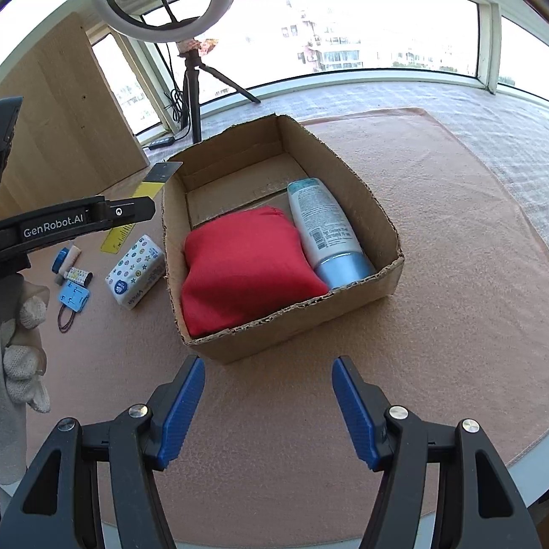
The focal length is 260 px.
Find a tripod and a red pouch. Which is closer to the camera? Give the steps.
Tripod: pixel (192, 92), depth ≈ 34.4 cm
Red pouch: pixel (248, 265), depth ≈ 18.5 cm
Depths: 18.5 < 34.4
Answer: red pouch
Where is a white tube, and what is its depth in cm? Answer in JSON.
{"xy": [330, 245], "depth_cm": 20.3}
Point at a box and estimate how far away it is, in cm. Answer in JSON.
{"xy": [245, 166], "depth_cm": 33.2}
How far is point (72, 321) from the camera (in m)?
0.300
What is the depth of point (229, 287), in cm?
18.1
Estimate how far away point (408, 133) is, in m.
0.306
